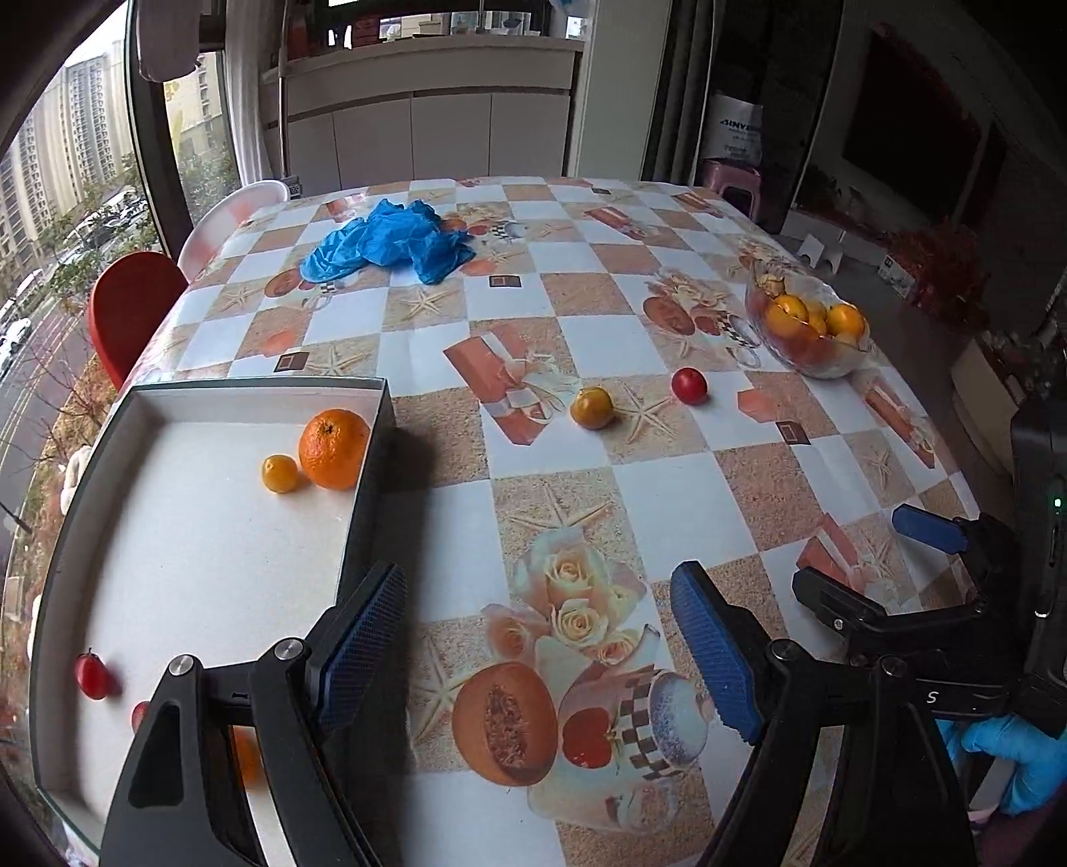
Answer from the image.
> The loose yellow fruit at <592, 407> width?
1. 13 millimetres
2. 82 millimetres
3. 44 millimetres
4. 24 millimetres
4. 24 millimetres
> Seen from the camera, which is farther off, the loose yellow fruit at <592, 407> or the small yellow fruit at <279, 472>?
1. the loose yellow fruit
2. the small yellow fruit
1. the loose yellow fruit
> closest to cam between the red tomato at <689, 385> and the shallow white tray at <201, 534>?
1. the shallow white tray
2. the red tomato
1. the shallow white tray
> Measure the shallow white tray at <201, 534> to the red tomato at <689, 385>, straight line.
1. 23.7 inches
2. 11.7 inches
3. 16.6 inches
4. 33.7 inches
2. 11.7 inches
